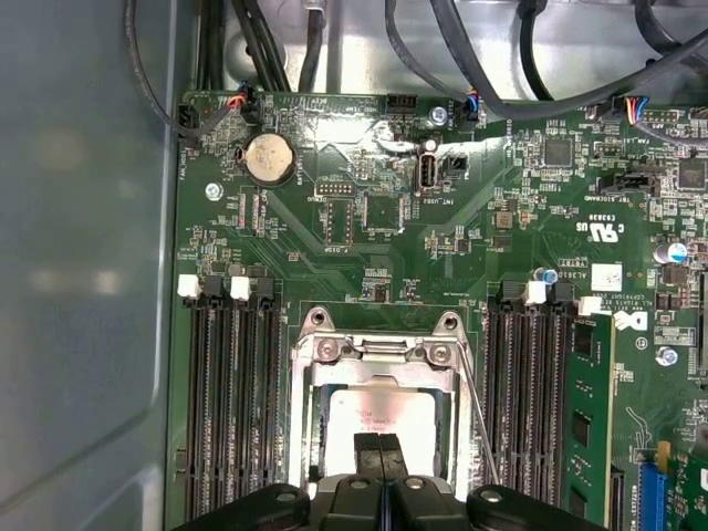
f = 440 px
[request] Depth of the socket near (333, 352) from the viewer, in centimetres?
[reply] About 18.0 cm from the camera.
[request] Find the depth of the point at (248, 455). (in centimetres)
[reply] The depth is 18.4 cm.
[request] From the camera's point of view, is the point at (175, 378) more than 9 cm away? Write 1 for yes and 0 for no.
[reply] 1
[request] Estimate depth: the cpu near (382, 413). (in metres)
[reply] 0.177 m.
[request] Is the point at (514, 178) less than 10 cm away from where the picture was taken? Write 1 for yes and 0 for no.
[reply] 0
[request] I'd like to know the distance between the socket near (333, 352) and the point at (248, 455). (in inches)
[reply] My estimate is 2.3 in.
